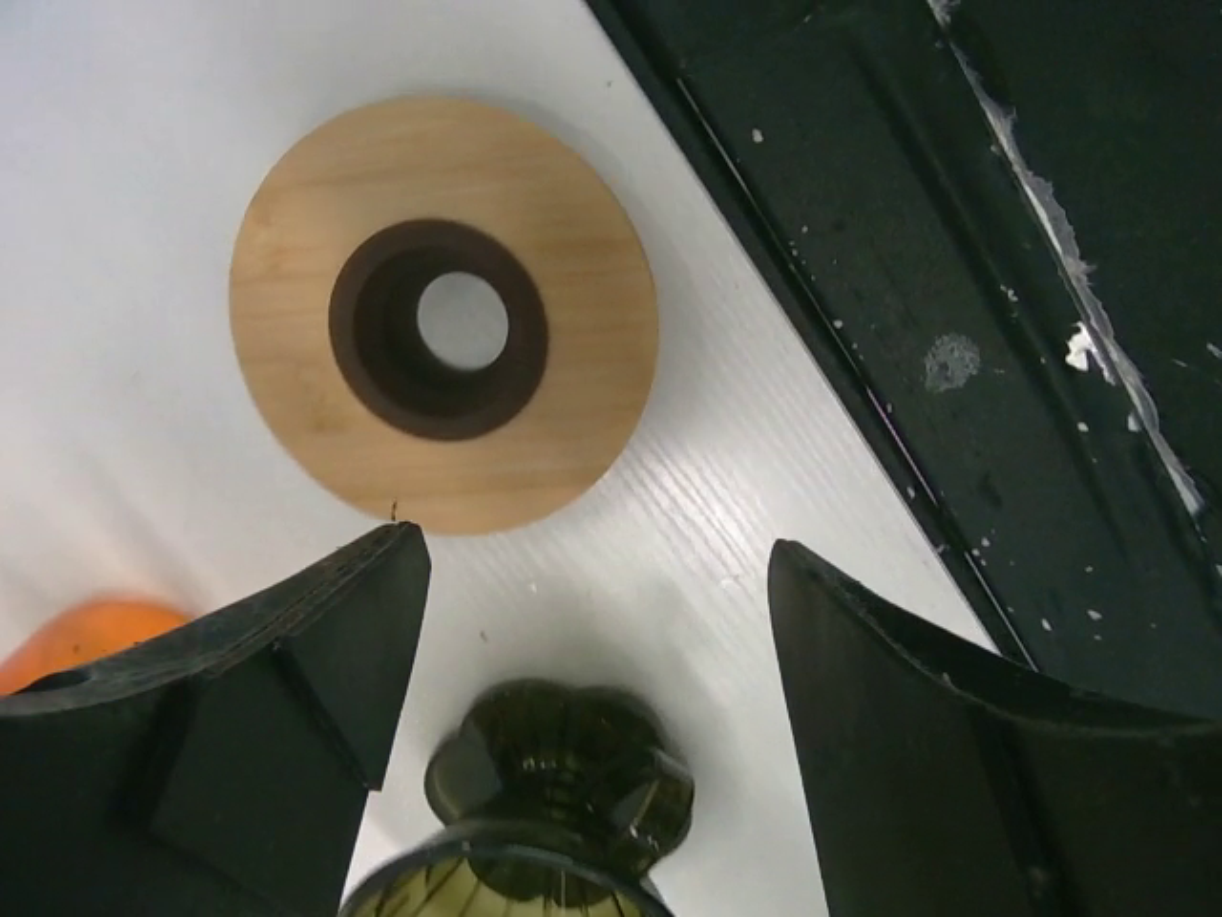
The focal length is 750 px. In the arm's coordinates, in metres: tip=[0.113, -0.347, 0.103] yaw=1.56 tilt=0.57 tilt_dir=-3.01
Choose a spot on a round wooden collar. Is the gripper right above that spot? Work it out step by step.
Round wooden collar: pixel (405, 191)
Spot straight below the gripper: (627, 450)
Offset right in the image ≈ -0.058 m
Offset up in the image ≈ 0.068 m
Image right, in the arm's axes = (cos(yaw), sin(yaw)) = (cos(1.56), sin(1.56)) = (0.011, 1.000)
Image up, in the arm's axes = (-sin(yaw), cos(yaw)) = (-1.000, 0.011)
Move = offset right · image right + offset up · image up = -0.058 · (0.011, 1.000) + 0.068 · (-1.000, 0.011) = (-0.069, -0.057) m
Target = tip + move = (0.113, -0.347) + (-0.069, -0.057) = (0.044, -0.404) m
Distance to move = √((-0.069)² + (-0.057)²) = 0.089 m
Lined up (within 0.02 m)? 0.089 ≥ 0.02, so no
